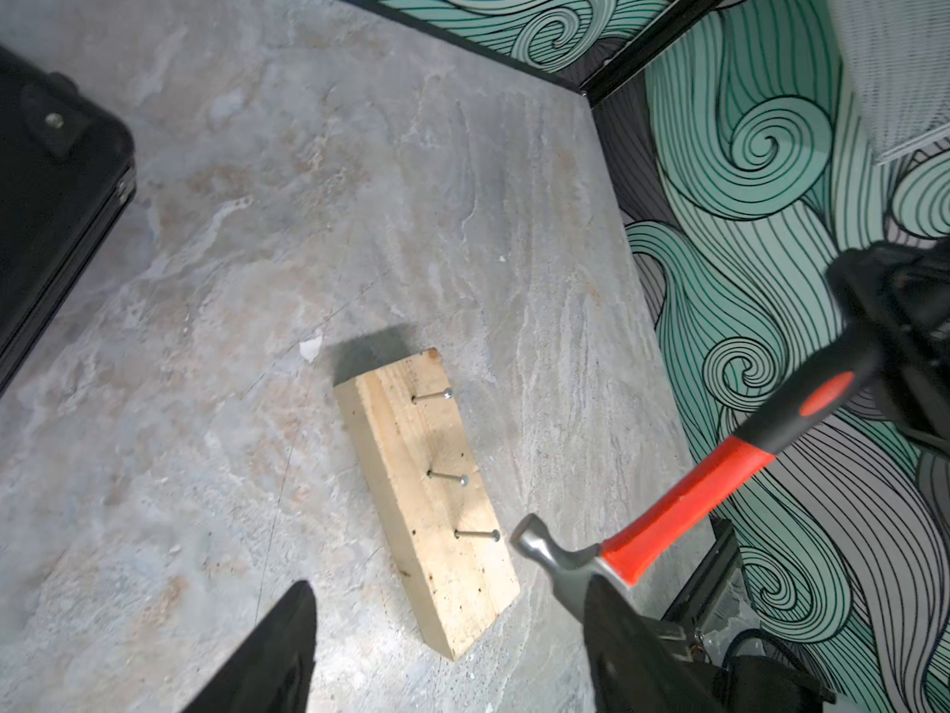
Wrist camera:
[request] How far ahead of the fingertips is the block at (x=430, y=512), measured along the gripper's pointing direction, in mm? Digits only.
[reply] 152
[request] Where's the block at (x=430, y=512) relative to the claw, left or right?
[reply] left
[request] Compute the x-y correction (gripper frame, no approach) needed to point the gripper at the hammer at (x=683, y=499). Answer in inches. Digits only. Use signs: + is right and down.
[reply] 4.8, 2.6
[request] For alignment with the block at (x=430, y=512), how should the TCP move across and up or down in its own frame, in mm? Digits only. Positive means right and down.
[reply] -13, 134
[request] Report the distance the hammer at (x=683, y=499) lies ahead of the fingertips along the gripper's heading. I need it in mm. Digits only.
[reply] 94
